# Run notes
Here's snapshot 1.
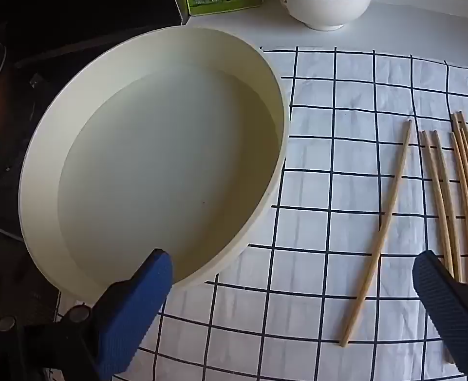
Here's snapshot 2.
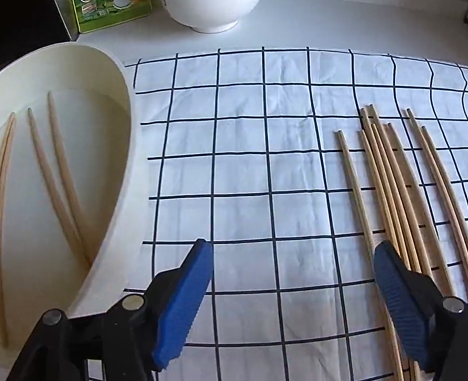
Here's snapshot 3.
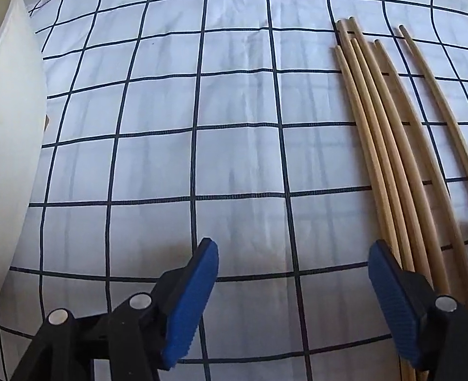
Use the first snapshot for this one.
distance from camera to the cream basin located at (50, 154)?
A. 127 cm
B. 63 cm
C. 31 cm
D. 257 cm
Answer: C
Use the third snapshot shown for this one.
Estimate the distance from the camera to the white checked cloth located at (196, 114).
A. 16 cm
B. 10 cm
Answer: A
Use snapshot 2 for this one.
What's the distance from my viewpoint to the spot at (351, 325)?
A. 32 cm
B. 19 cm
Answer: B
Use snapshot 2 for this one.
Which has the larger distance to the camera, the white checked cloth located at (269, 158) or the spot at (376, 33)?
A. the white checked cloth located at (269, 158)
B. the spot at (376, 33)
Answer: B
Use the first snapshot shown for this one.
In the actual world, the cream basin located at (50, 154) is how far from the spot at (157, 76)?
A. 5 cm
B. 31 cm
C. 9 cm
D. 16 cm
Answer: D
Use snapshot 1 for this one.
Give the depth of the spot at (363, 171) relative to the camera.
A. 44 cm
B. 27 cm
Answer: B
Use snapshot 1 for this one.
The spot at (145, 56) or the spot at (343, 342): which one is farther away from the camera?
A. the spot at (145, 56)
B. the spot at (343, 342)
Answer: A
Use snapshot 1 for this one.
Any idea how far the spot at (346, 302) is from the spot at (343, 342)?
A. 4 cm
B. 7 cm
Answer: A
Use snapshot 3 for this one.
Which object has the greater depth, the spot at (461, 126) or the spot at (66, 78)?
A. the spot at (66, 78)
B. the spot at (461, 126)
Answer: A
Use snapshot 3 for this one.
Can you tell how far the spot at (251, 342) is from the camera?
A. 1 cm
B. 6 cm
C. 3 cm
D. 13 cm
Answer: D
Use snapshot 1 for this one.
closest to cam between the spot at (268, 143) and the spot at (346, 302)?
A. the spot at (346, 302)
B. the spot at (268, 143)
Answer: A
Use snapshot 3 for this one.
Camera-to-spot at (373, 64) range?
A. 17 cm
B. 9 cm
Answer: A
